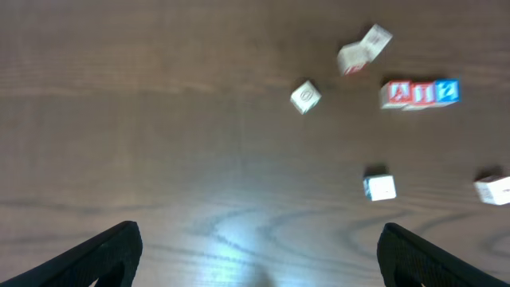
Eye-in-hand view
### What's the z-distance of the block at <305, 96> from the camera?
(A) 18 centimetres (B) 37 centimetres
B

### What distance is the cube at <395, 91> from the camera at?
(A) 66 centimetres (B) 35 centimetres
B

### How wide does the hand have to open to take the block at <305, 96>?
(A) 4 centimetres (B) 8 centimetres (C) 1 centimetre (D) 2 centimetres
A

